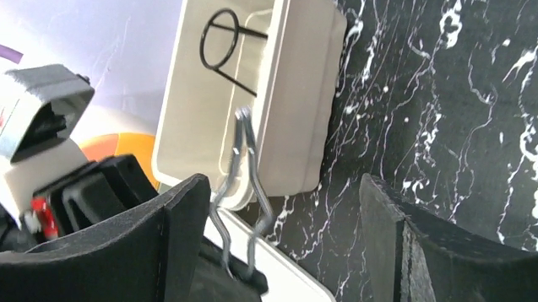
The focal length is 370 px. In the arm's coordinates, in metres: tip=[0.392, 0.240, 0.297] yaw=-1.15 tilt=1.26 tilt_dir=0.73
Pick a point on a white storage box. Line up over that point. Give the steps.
White storage box: pixel (285, 67)
Where the gripper would land: (490, 210)
Gap right in the image ≈ -0.149 m
Gap up in the image ≈ 0.154 m
Image right, in the arm's axes = (cos(yaw), sin(yaw)) = (cos(-1.15), sin(-1.15)) = (0.408, -0.913)
Image up, in the arm's axes = (-sin(yaw), cos(yaw)) = (0.913, 0.408)
Move = gap right × image right + gap up × image up = -0.149 × (0.408, -0.913) + 0.154 × (0.913, 0.408) = (0.080, 0.199) m
New position = tip + move = (0.392, 0.240) + (0.080, 0.199) = (0.472, 0.439) m
Distance to move = √(0.080² + 0.199²) = 0.214 m
Lined up already (within 0.02 m)? 0.214 ≥ 0.02, so no
